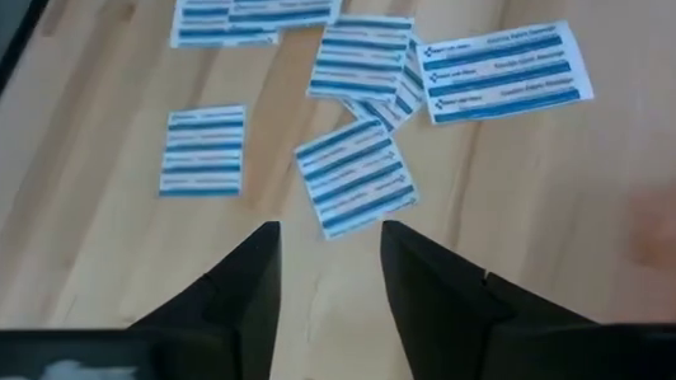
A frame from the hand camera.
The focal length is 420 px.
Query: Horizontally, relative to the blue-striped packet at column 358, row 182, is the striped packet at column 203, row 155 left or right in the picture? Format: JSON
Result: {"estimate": "left"}
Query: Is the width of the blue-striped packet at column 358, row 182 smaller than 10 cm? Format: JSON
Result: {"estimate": true}
